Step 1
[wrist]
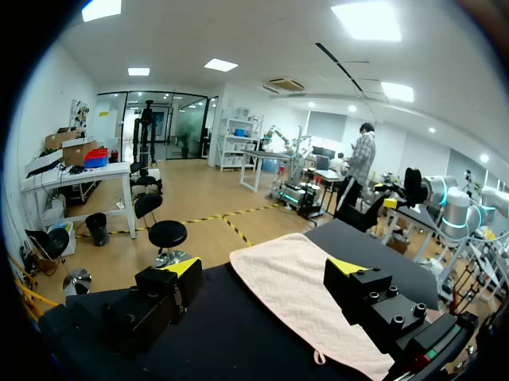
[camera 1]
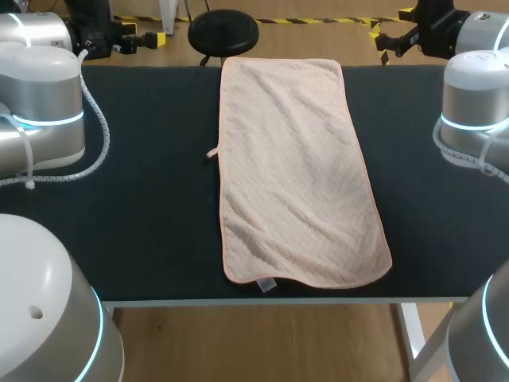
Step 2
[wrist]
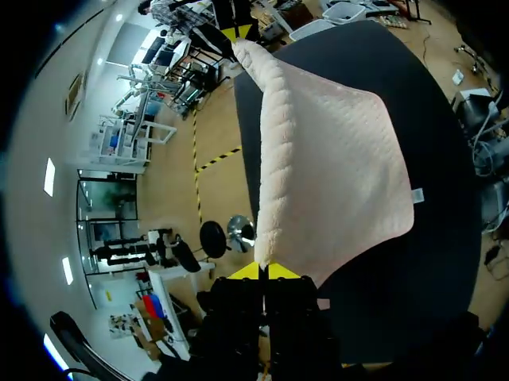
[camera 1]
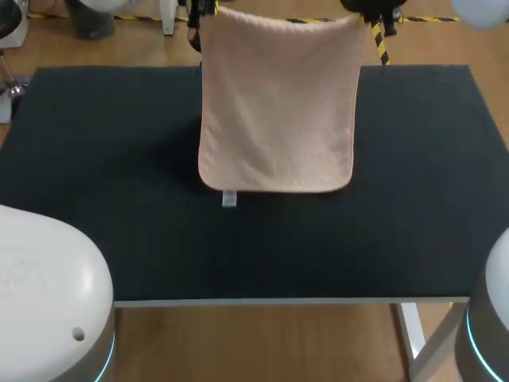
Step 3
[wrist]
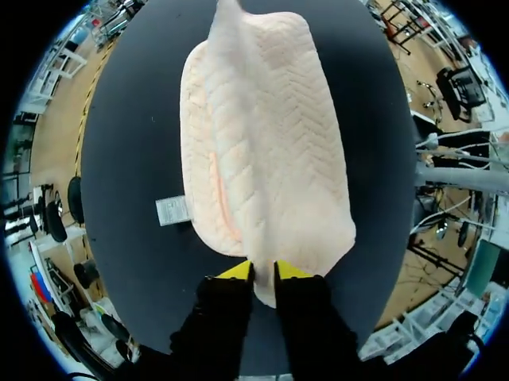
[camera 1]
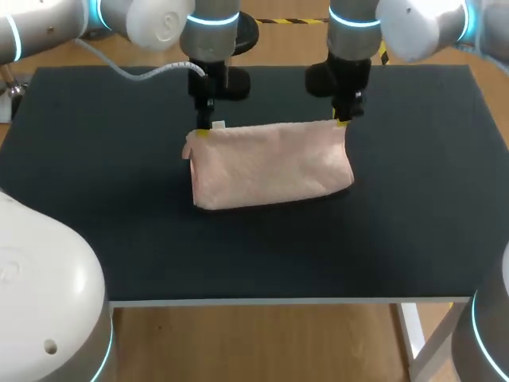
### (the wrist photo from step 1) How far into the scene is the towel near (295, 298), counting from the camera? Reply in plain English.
The depth is 34 cm.

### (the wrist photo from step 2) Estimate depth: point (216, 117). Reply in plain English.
Somewhere near 175 cm.

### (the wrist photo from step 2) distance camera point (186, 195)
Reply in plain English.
Depth: 204 cm.

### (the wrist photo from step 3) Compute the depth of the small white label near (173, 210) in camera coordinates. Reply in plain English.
About 20 cm from the camera.

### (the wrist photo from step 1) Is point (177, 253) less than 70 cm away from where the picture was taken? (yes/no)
no

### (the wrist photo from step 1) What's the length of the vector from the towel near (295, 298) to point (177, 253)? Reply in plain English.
About 119 cm, straight-line.

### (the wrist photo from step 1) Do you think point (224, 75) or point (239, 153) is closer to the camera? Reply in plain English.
Point (224, 75) is closest.

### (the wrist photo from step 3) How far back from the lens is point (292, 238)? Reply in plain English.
16 cm.

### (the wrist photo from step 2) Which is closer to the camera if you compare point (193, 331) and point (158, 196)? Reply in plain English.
Point (193, 331), I think.

